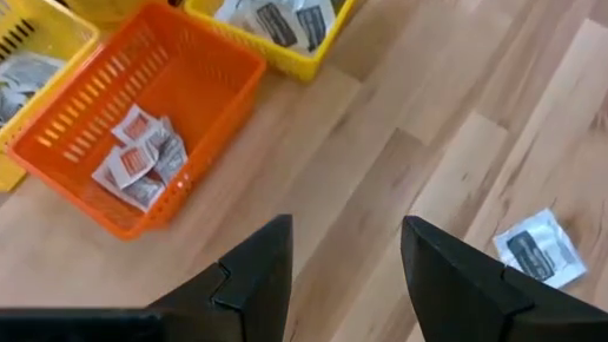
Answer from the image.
**Distance from camera to the surface at (160, 252): does it exceed 500 mm?**
No.

**The surface at (160, 252) from the orange basket at (139, 130), distance? Measure in mm.**
About 101 mm.

**From this vantage point, how far off is the orange basket at (139, 130)? Measure in mm.**
About 312 mm.

**Which of the surface at (507, 19) or the surface at (582, 288) is the shorter distance from the camera?**
The surface at (582, 288).

